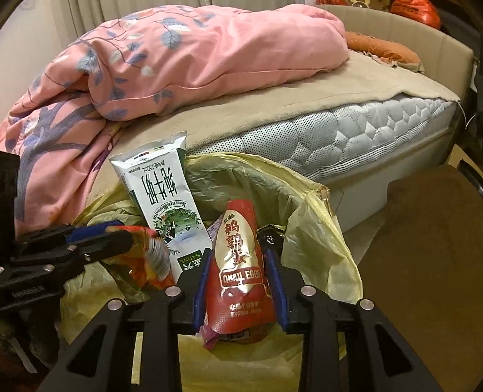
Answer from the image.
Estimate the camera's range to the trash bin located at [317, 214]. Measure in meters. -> 0.120 m
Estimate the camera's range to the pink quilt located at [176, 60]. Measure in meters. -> 0.206 m
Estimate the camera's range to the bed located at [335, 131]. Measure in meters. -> 0.253 m
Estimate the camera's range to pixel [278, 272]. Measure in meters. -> 0.093 m
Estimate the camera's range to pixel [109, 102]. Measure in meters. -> 0.204 m
